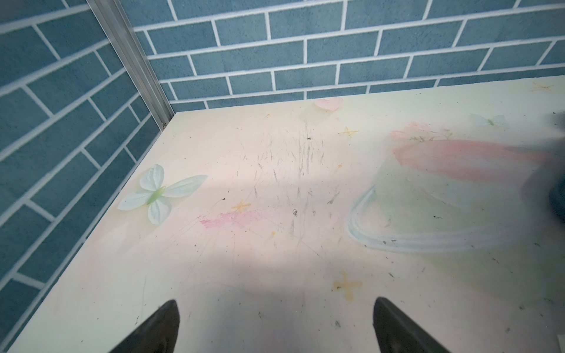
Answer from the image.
How far into the scene is pixel (153, 53), counting from the camera? No need to be exact. 38 cm.
How far away from the viewer does pixel (103, 301) sit? No need to be exact. 18 cm.
Less than 10 cm between the lens and pixel (342, 155)? No.
Ranking pixel (169, 224) and pixel (239, 275) by distance from the camera, which comes out farther? Pixel (169, 224).
Roughly how much farther back than pixel (134, 308) is pixel (377, 138)? No need to be exact. 11 cm.
